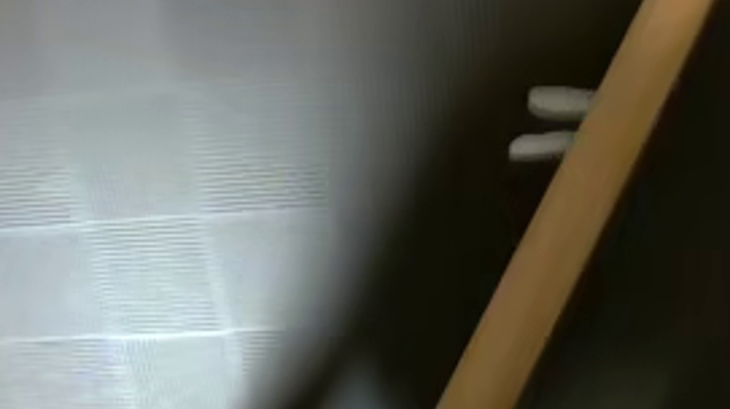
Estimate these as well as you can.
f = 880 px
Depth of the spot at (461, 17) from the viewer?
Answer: Roughly 7.5cm.
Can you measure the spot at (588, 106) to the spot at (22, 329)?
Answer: My estimate is 6.0cm.
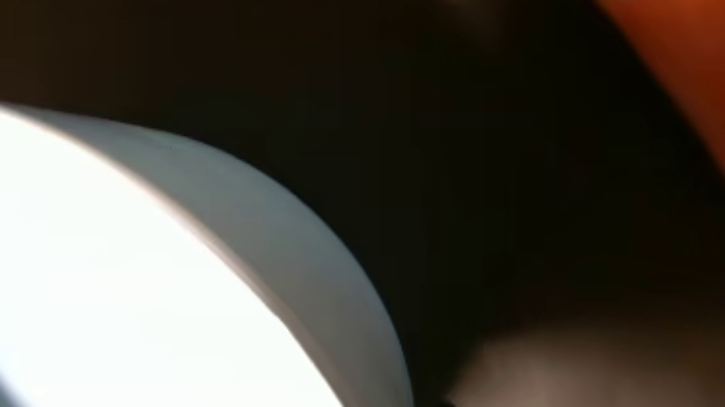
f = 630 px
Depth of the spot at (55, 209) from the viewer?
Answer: Roughly 11.4cm.
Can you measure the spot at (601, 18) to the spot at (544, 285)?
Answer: My estimate is 4.2cm.
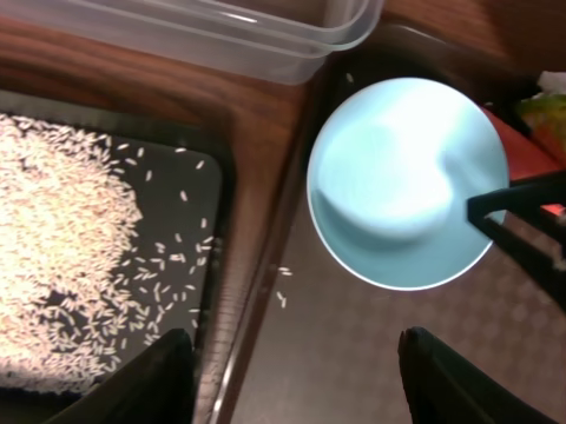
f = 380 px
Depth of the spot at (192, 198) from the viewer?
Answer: Roughly 24.9cm.
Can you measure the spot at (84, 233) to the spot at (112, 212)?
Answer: My estimate is 2.2cm.
